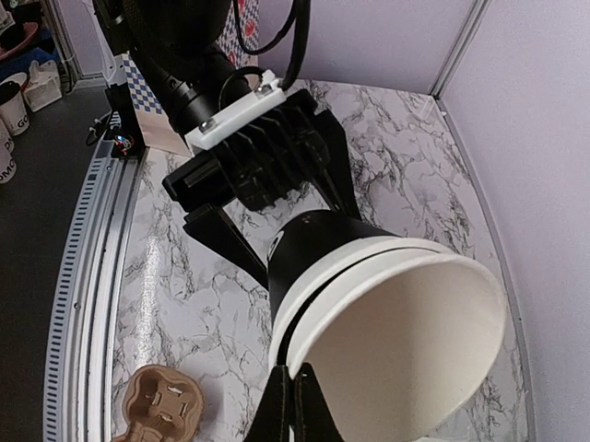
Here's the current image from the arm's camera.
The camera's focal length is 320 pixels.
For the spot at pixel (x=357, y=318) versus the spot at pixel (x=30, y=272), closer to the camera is the spot at pixel (x=357, y=318).
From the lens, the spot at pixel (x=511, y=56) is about 51.8cm away.
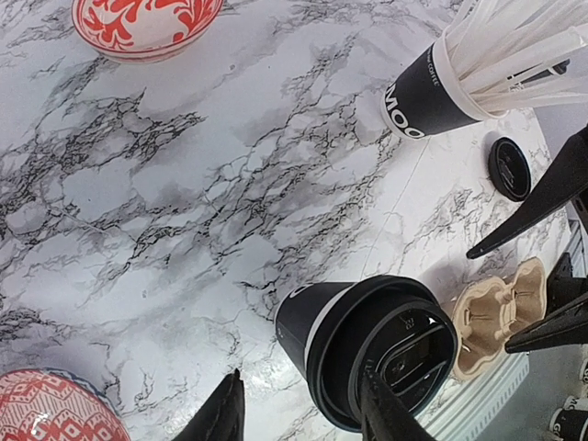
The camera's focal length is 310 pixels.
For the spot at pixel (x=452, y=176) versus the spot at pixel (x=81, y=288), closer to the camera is the spot at pixel (x=81, y=288).
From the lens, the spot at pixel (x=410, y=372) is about 14.0cm away.
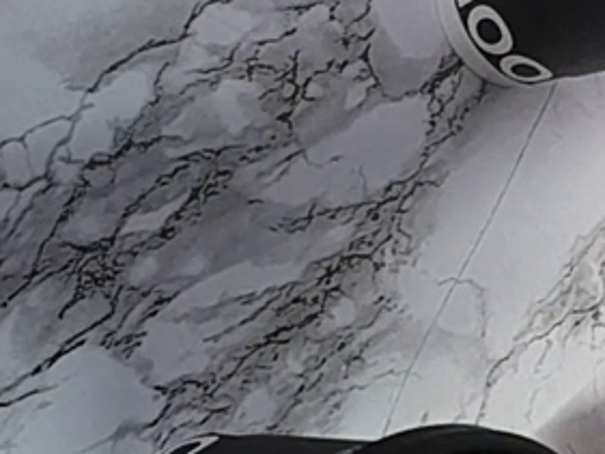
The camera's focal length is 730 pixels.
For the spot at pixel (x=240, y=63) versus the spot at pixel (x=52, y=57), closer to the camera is the spot at pixel (x=52, y=57).
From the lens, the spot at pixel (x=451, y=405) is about 24.9cm away.
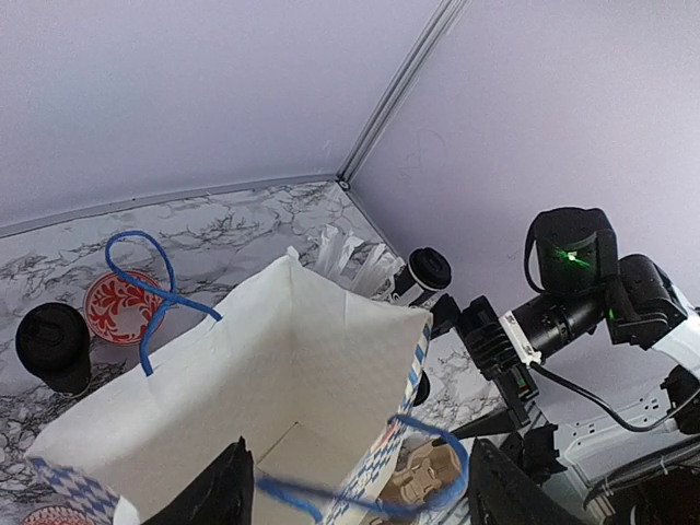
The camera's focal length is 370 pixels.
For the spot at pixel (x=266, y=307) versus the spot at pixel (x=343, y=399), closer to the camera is the spot at pixel (x=266, y=307).
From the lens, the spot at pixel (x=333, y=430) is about 46.1cm away.
